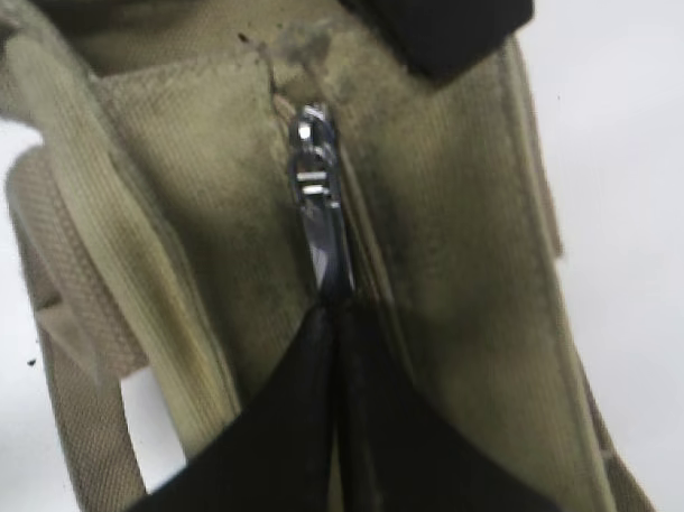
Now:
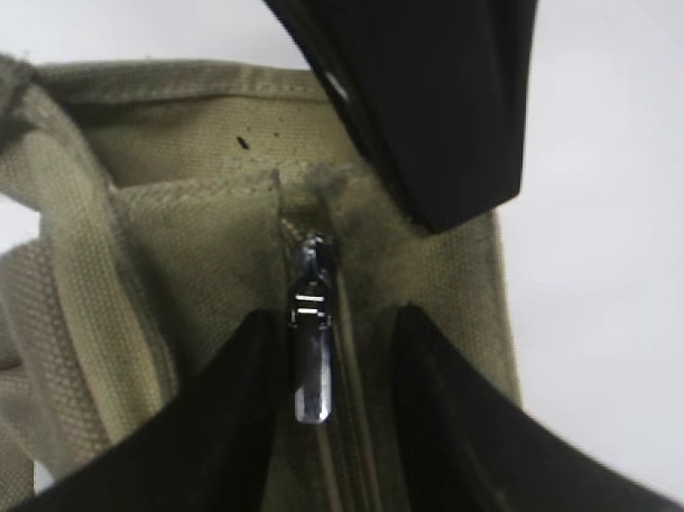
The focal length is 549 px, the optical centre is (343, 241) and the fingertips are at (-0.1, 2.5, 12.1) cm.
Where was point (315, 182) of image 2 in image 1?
[291, 43]
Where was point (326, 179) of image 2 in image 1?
[303, 39]
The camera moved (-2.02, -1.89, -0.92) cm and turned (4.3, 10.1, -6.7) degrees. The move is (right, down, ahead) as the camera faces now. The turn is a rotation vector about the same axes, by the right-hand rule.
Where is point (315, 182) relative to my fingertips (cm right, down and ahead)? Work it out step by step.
Same point in image 1: (291, 43)
Lens distortion: small
Without the rotation = (291, 43) rotated by (-4.3, -10.1, 6.7) degrees = (215, 73)
Disparity in y = 73 − 182 = -109 px
Pixels from centre = 73 − 241 = -168 px
Depth = (focal length × move down − pixels from centre × move ahead) ÷ disparity = (549 × (-1.89) − (-168) × (-0.92)) ÷ (-109) = (-1037.61 − 154.56) ÷ (-109) = -1192.17 ÷ (-109) = 10.9 cm
Right of the camera = (x − centre x) × depth ÷ focal length = (315 − 343) × 10.9 ÷ 549 = -0.6 cm
Down from the camera = (y − centre y) × depth ÷ focal length = (182 − 241) × 10.9 ÷ 549 = -1.2 cm
Offset = (right, down, depth) − fingertips = (-0.6, -1.2, 10.9) − (-0.1, 2.5, 12.1) = (-0.5, -3.7, -1.2) cm
Between the fingers? no
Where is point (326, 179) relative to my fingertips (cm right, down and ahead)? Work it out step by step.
Same point in image 1: (303, 39)
Lens distortion: small
Without the rotation = (303, 39) rotated by (-4.3, -10.1, 6.7) degrees = (228, 71)
Disparity in y = 71 − 179 = -108 px
Pixels from centre = 71 − 241 = -170 px
Depth = (focal length × move down − pixels from centre × move ahead) ÷ disparity = (549 × (-1.89) − (-170) × (-0.92)) ÷ (-108) = (-1037.61 − 156.4) ÷ (-108) = -1194.01 ÷ (-108) = 11.1 cm
Right of the camera = (x − centre x) × depth ÷ focal length = (326 − 343) × 11.1 ÷ 549 = -0.3 cm
Down from the camera = (y − centre y) × depth ÷ focal length = (179 − 241) × 11.1 ÷ 549 = -1.3 cm
Offset = (right, down, depth) − fingertips = (-0.3, -1.3, 11.1) − (-0.1, 2.5, 12.1) = (-0.2, -3.8, -1.0) cm
Between the fingers? no
